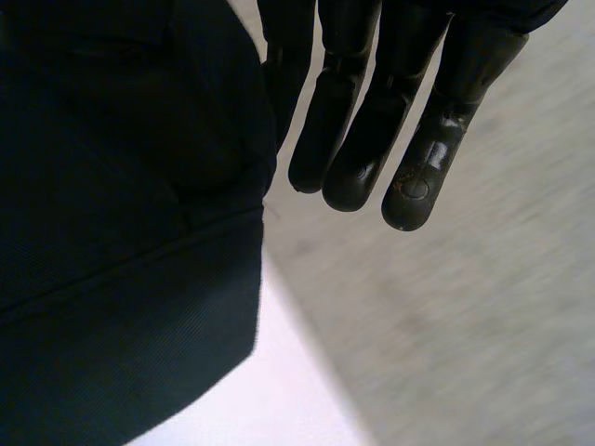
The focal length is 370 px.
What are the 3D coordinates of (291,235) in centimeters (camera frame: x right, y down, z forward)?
(-0.5, 2.6, 60.5)

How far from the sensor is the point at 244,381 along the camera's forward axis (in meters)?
0.408

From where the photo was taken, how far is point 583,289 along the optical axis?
47.3 centimetres

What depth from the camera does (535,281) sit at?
19.32 inches

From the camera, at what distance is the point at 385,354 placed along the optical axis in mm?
562

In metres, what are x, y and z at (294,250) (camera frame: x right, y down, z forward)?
(0.000, 0.050, 0.605)

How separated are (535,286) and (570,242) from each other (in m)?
0.072

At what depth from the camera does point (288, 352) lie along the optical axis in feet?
1.716

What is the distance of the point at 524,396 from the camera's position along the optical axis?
0.500 metres

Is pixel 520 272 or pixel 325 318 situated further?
pixel 325 318

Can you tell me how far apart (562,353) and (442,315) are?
0.155 meters

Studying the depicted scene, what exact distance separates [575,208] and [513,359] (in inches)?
8.63

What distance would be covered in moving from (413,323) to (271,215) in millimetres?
280

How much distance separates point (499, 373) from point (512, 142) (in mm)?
323

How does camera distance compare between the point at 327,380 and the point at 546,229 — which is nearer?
the point at 546,229

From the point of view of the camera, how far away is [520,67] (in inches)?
19.28

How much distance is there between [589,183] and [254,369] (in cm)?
48.4

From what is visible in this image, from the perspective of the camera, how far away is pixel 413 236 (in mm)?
543

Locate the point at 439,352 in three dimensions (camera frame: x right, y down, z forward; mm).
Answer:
(213, 195, 536)

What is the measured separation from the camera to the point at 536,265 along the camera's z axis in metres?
0.490

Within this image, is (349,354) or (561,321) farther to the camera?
(349,354)
